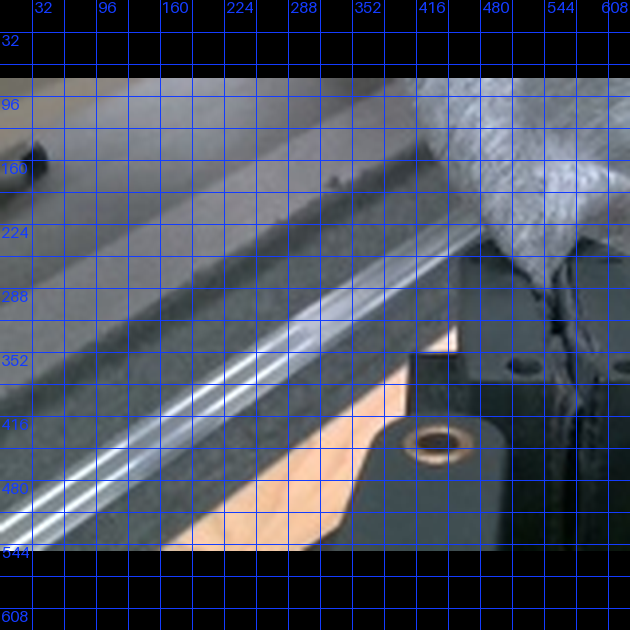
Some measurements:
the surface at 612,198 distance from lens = 11 cm
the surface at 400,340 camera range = 129 cm
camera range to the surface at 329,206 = 152 cm
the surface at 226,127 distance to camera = 177 cm
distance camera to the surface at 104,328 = 143 cm
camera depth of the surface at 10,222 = 169 cm
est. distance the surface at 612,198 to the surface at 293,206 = 145 cm
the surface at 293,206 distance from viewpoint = 154 cm
